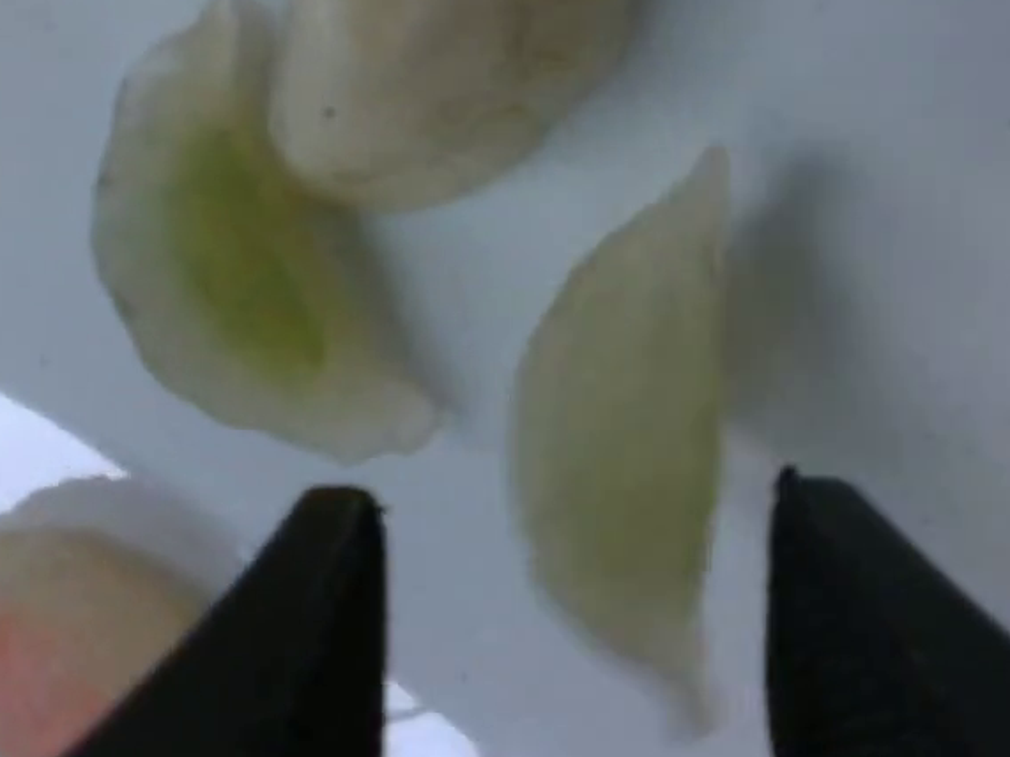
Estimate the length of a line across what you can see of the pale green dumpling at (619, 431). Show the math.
True size: about 2.1 cm
Endpoints: (512, 426), (720, 437)
Size in the image = sqrt((720 - 512)^2 + (437 - 426)^2) = 208 px
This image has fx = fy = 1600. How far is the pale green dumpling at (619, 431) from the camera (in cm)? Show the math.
Depth = focal length * true size / size in the image = 1600 * 2.1 / 208 = 16.2 cm
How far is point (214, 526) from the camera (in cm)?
17.8
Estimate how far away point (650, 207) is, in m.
0.158
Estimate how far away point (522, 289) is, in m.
0.163
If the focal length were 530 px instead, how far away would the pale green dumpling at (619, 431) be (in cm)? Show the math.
Depth = focal length * true size / size in the image = 530 * 2.1 / 208 = 5.4 cm
